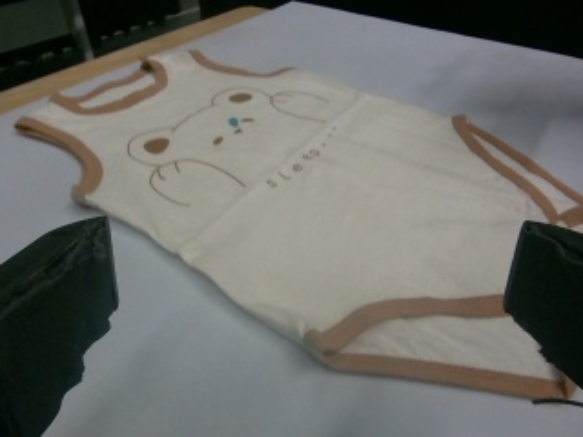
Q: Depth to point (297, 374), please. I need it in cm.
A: 18.8 centimeters
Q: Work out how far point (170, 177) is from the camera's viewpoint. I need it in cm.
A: 29.5 centimeters
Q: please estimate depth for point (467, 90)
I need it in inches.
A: 16.9 inches
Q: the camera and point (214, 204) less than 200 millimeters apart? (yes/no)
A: No
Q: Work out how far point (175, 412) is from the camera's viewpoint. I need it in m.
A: 0.172 meters
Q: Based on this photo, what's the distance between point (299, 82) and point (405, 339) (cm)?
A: 30.9 centimeters
